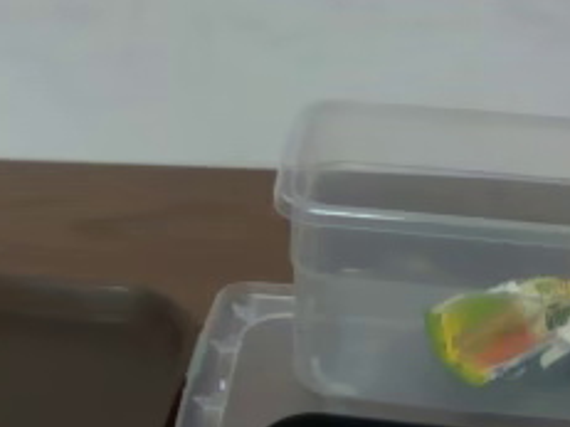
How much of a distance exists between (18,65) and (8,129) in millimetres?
51

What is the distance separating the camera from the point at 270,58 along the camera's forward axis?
1.937 ft

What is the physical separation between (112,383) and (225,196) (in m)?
0.224

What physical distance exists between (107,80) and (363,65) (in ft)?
0.616

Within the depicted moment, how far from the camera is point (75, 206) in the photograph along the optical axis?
558 millimetres

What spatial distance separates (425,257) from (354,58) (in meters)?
0.290

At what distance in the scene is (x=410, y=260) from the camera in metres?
0.330

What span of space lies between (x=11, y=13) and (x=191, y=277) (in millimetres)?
247

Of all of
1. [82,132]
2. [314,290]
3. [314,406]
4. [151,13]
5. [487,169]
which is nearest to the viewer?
[314,290]

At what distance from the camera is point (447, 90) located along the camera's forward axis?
1.954ft

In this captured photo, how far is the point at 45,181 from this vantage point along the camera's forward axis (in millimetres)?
594

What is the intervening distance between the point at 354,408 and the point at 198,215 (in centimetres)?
23.2

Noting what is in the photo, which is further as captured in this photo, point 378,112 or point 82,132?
point 82,132

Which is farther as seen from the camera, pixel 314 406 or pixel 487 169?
pixel 487 169

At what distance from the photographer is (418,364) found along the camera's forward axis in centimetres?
35.3

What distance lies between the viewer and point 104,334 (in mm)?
421

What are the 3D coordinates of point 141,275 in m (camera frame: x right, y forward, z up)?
(-0.084, 0.478, -0.037)

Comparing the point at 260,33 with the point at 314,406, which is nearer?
the point at 314,406

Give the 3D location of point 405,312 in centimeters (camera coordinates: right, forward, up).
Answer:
(5.3, 34.6, -4.3)

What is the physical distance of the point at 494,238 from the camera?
12.75 inches

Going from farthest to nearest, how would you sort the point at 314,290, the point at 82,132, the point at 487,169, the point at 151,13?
the point at 82,132
the point at 151,13
the point at 487,169
the point at 314,290

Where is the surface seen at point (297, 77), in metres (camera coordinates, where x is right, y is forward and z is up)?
(0.010, 0.596, 0.098)

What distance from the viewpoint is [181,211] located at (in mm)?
560
